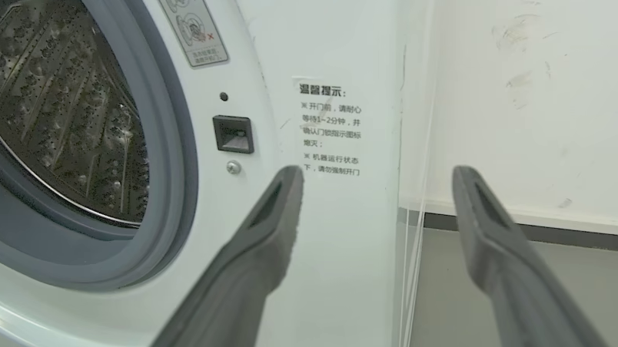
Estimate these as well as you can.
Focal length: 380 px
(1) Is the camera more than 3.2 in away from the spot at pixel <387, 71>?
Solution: Yes.
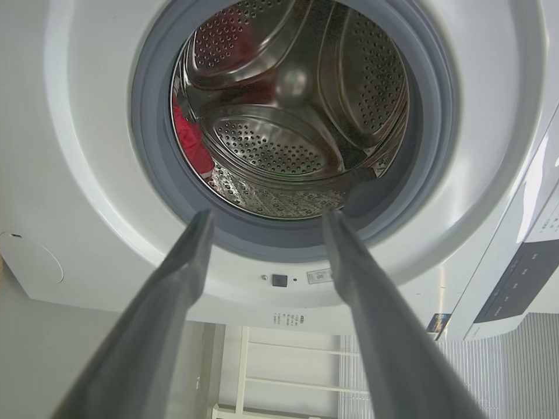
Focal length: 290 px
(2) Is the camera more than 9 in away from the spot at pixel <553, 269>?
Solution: Yes.
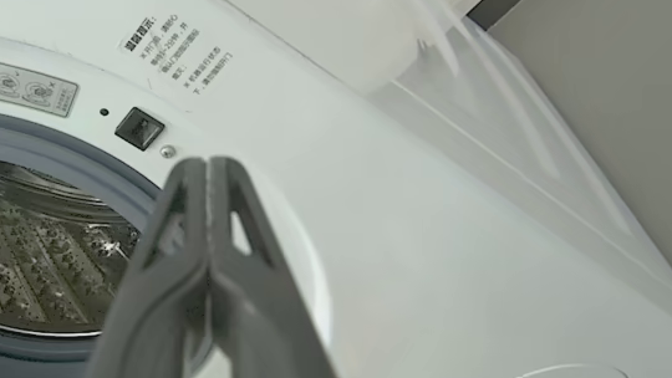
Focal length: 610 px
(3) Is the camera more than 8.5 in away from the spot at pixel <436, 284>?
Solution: Yes.
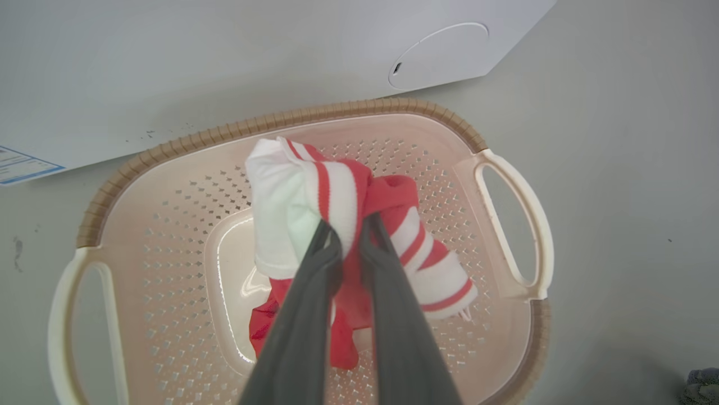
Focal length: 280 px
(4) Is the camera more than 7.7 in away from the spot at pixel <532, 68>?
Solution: Yes.
